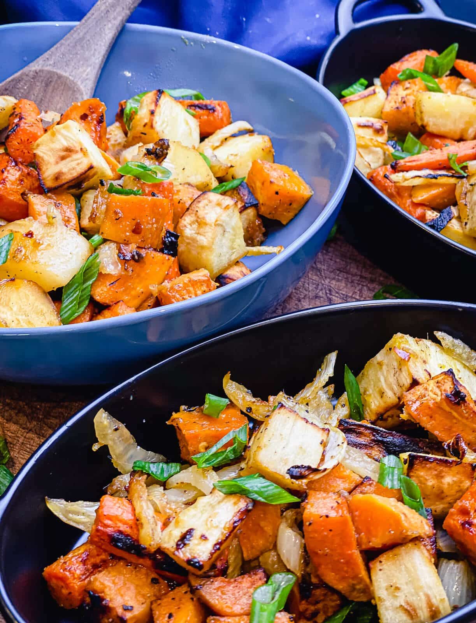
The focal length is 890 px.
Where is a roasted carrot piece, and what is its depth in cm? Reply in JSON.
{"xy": [335, 546], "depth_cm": 30.0}
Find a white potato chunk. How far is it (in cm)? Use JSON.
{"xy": [204, 529], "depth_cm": 30.3}
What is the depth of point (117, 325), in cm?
33.9
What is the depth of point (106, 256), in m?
0.382
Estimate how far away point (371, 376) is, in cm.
36.7
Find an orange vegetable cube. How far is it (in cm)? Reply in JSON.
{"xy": [278, 190], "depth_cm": 41.9}
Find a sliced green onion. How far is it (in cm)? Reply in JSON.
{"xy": [256, 489], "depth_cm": 31.0}
